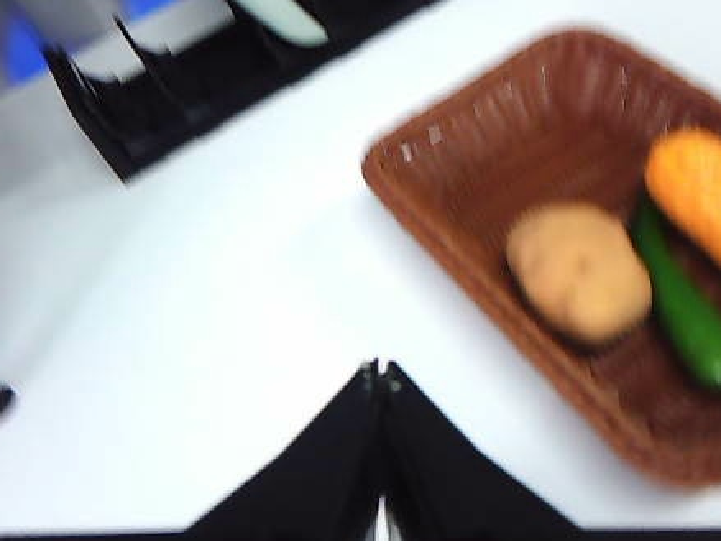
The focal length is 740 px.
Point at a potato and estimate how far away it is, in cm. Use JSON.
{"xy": [574, 260], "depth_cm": 39.0}
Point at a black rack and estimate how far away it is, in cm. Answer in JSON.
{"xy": [135, 119], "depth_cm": 65.6}
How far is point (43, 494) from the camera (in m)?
0.47
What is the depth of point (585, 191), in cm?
50.0
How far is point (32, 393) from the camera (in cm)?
52.0
